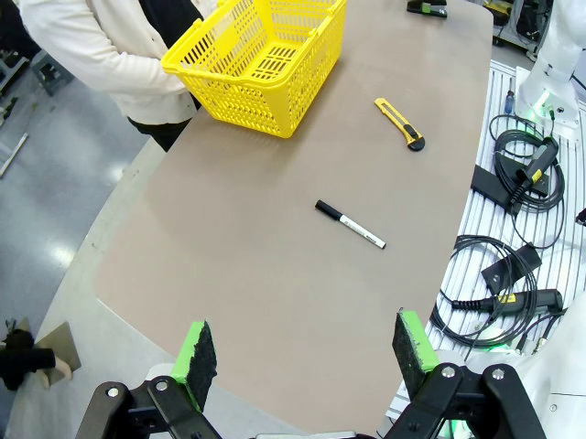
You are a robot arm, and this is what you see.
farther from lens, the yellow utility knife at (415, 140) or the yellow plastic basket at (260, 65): The yellow plastic basket.
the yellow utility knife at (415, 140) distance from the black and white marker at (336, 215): 214 mm.
